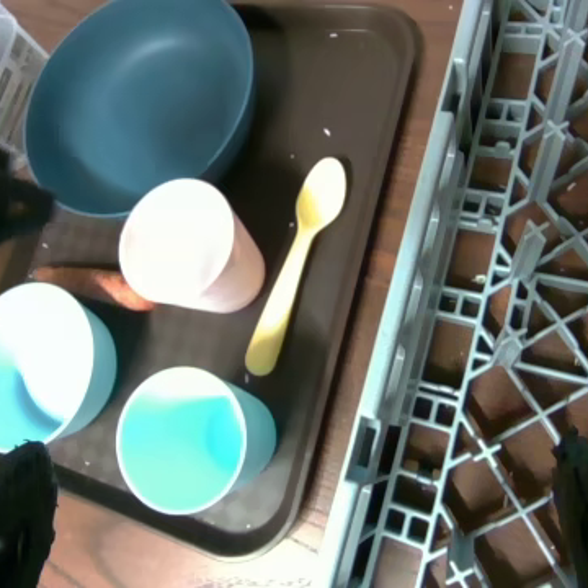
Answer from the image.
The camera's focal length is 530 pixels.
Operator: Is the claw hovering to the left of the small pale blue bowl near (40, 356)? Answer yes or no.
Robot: no
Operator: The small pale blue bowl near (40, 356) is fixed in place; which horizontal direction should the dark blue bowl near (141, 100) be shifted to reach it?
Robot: left
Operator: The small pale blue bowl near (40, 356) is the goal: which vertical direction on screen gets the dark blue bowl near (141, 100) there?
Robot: down
